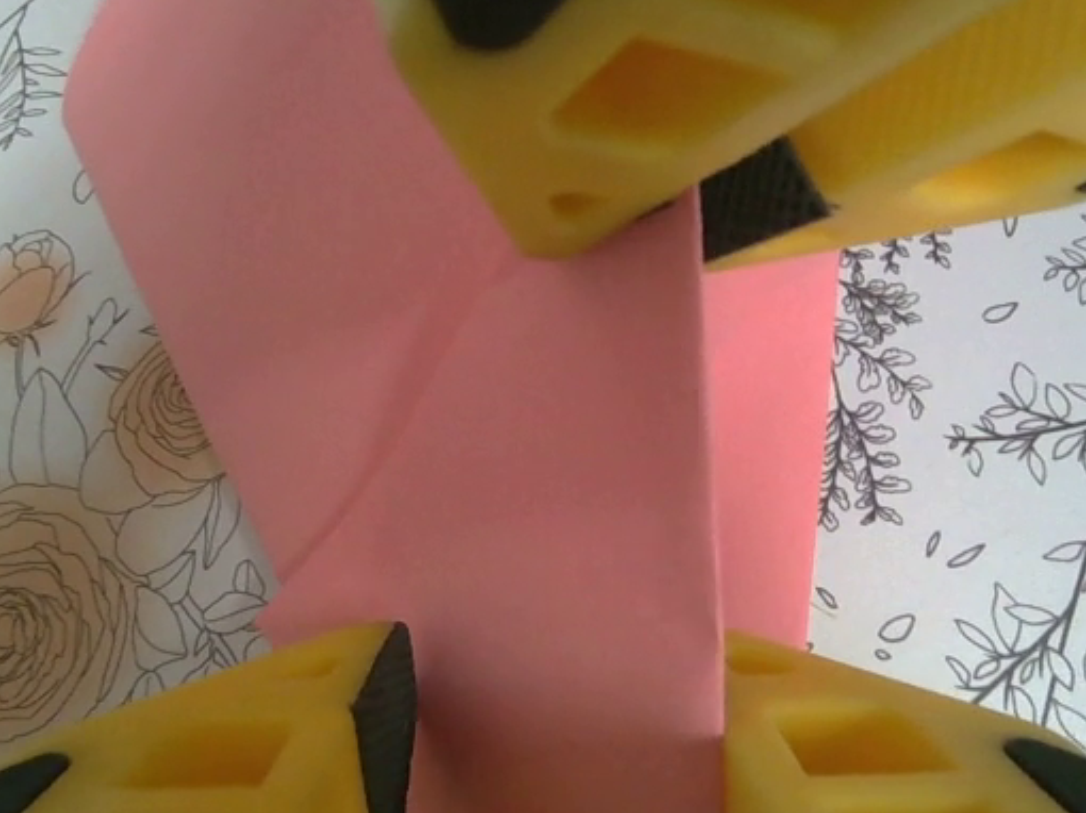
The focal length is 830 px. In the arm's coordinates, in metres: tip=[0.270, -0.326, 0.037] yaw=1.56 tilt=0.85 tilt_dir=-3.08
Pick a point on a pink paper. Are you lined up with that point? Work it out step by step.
Pink paper: pixel (456, 424)
Going straight down, the gripper lands at: (534, 660)
Error right in the image ≈ -0.007 m
Error up in the image ≈ 0.024 m
Image right, in the arm's axes = (cos(yaw), sin(yaw)) = (cos(1.56), sin(1.56)) = (0.011, 1.000)
Image up, in the arm's axes = (-sin(yaw), cos(yaw)) = (-1.000, 0.011)
Move = error right · image right + error up · image up = -0.007 · (0.011, 1.000) + 0.024 · (-1.000, 0.011) = (-0.024, -0.007) m
Target = tip + move = (0.270, -0.326) + (-0.024, -0.007) = (0.246, -0.333) m
Length of the move = √((-0.024)² + (-0.007)²) = 0.025 m
Lined up (within 0.02 m)? 0.025 ≥ 0.02, so no
